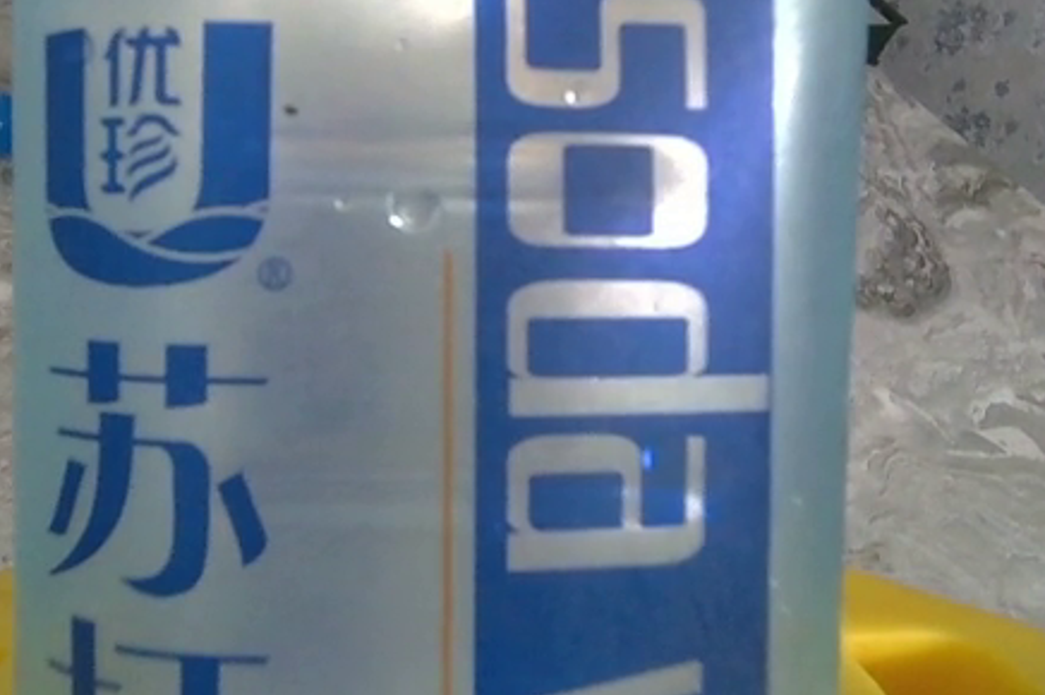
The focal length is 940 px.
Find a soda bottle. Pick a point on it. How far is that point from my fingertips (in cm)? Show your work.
Where the fingertips would meet: pixel (420, 595), depth ≈ 9.3 cm
Soda bottle: pixel (432, 334), depth ≈ 4.9 cm
Forward = object depth − fingertip depth = 4.9 − 9.3 = -4.4 cm
Right of the fingertips ≈ 0.0 cm
Down from the fingertips ≈ -3.0 cm
Total distance = √(forward² + right² + down²) = √((-4.4)² + 0.0² + (-3.0)²) = 5.3 cm
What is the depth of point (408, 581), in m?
0.048
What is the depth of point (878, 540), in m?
0.420
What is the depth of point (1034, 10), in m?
0.715
